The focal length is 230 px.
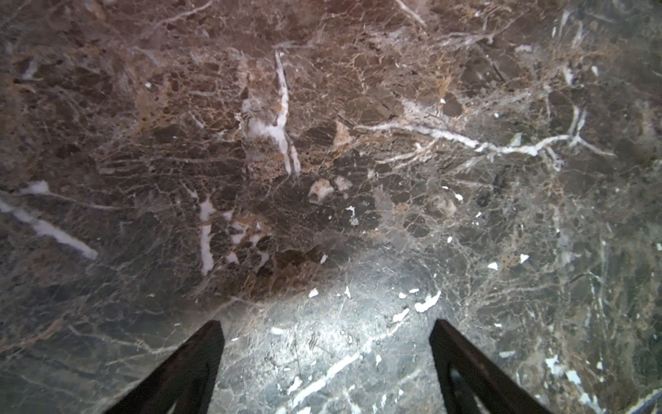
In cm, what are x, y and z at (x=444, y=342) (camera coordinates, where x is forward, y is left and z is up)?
(8.6, -4.4, -4.9)

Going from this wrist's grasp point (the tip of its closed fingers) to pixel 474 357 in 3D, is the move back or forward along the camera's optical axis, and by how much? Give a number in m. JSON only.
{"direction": "back", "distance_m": 0.023}

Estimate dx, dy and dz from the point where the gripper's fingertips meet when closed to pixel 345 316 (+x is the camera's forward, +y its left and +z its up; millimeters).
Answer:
(49, -12, -16)

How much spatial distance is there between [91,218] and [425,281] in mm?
196

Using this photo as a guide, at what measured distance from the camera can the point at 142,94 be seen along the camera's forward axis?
0.411ft

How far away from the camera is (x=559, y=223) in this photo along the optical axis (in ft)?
0.599

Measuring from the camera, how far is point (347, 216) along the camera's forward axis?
147 mm

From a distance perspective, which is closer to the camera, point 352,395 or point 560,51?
point 352,395

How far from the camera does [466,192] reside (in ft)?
0.543

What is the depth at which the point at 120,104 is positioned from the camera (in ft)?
0.404

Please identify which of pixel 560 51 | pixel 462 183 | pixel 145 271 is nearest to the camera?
pixel 145 271

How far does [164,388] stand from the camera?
63 millimetres

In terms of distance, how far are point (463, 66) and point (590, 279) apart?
19.0cm

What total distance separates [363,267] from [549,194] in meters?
0.160

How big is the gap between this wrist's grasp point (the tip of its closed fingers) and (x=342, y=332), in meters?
0.056

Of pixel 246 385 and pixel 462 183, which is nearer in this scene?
pixel 246 385

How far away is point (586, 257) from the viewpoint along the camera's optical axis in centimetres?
18.7

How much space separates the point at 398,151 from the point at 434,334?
10.2 cm

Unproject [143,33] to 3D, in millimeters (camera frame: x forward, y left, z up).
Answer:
(126, 100, 86)

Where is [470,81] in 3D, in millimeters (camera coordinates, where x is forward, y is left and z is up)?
(169, -105, 82)

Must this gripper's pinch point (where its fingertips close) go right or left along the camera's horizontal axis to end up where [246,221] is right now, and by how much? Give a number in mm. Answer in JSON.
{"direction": "left", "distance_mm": 46}

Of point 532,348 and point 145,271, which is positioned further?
point 532,348

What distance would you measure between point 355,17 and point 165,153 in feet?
0.461

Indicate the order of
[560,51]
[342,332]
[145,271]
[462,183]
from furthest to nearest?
[560,51] → [462,183] → [342,332] → [145,271]

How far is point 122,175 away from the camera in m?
0.122

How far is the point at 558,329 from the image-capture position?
179mm

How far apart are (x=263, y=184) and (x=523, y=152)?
0.194m
